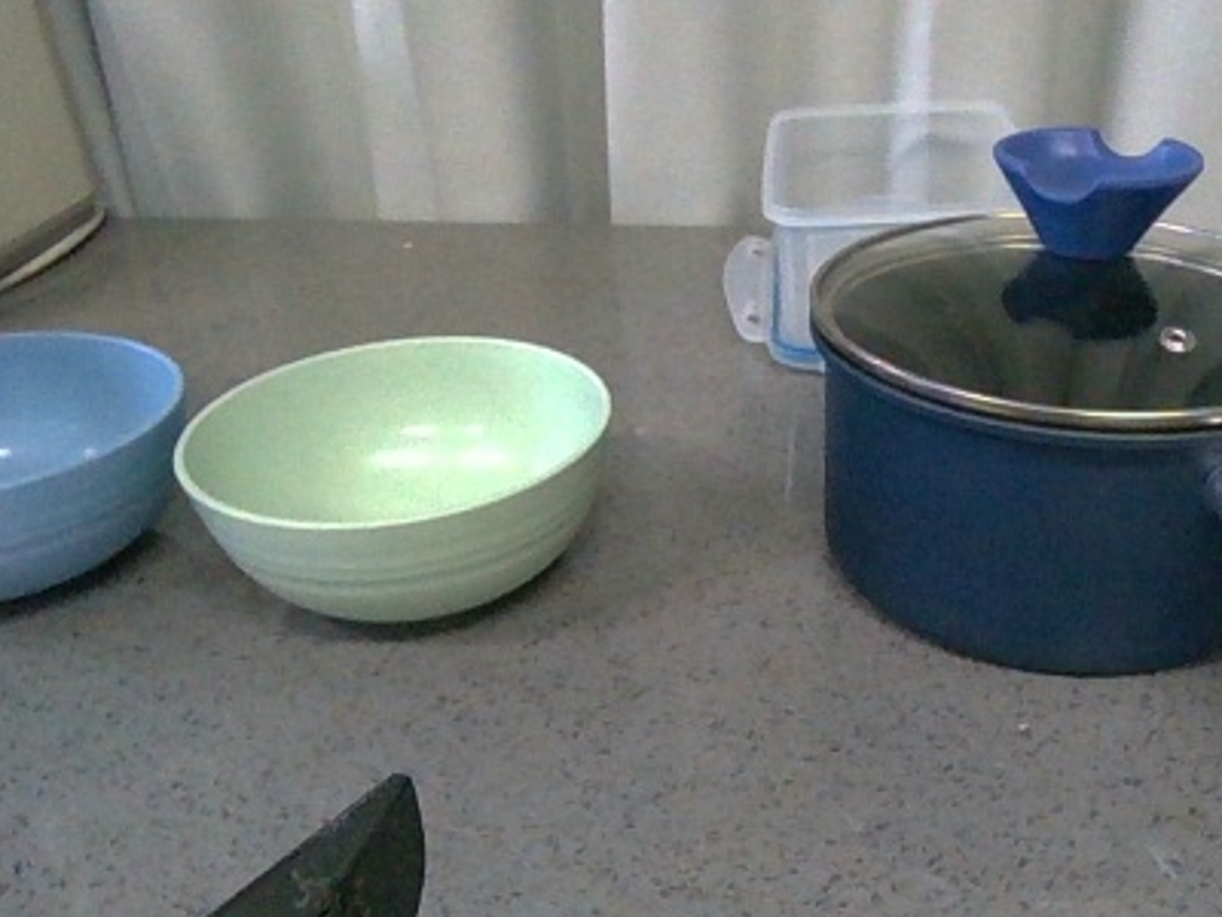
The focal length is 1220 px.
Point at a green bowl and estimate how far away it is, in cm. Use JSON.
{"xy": [404, 478], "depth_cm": 43.6}
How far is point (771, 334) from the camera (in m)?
0.564
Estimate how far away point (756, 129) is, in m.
0.719
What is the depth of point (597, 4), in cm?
69.3
